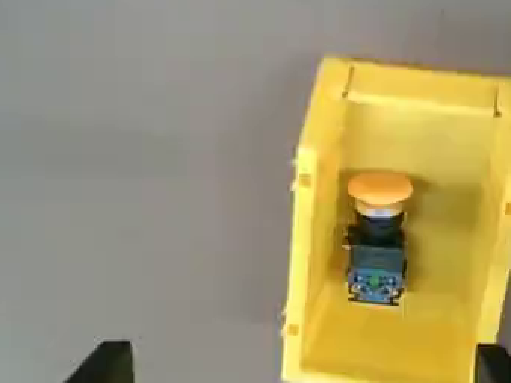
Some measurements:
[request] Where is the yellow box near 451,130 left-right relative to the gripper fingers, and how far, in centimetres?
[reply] It's 7.3 centimetres to the right.
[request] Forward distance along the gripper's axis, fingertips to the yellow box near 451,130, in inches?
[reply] About 8.3 inches along the axis.
